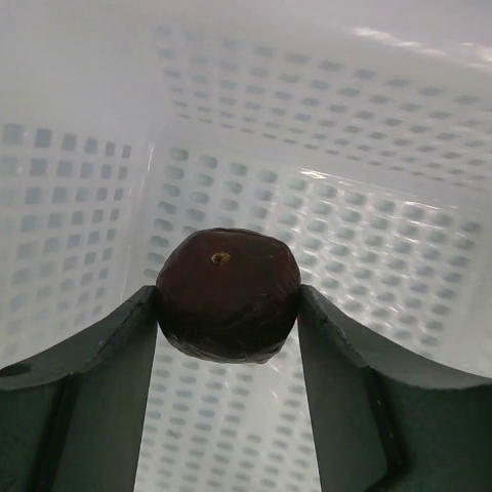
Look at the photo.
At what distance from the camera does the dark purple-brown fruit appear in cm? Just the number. 13.0
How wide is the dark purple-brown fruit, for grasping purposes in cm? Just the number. 5.0
